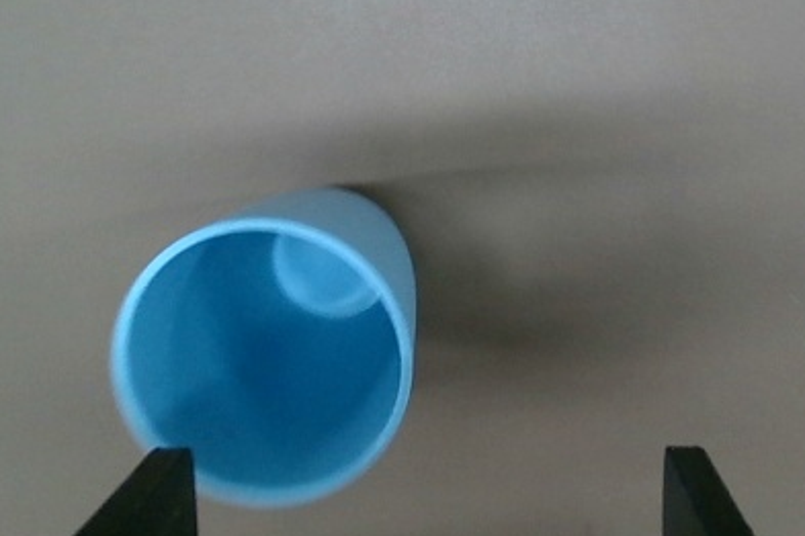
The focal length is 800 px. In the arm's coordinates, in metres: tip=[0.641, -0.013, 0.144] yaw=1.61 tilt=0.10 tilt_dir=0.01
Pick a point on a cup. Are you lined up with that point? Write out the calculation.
Cup: at (267, 350)
Going straight down, the gripper lands at: (457, 244)
Gap right in the image ≈ -0.071 m
Gap up in the image ≈ -0.030 m
Image right, in the arm's axes = (cos(yaw), sin(yaw)) = (cos(1.61), sin(1.61)) = (-0.039, 0.999)
Image up, in the arm's axes = (-sin(yaw), cos(yaw)) = (-0.999, -0.039)
Move = gap right × image right + gap up × image up = -0.071 × (-0.039, 0.999) + (-0.030) × (-0.999, -0.039) = (0.033, -0.070) m
Target = tip + move = (0.641, -0.013) + (0.033, -0.070) = (0.674, -0.083) m
Length of the move = √(0.033² + (-0.070)²) = 0.077 m
Lined up (within 0.02 m)? 0.077 ≥ 0.02, so no
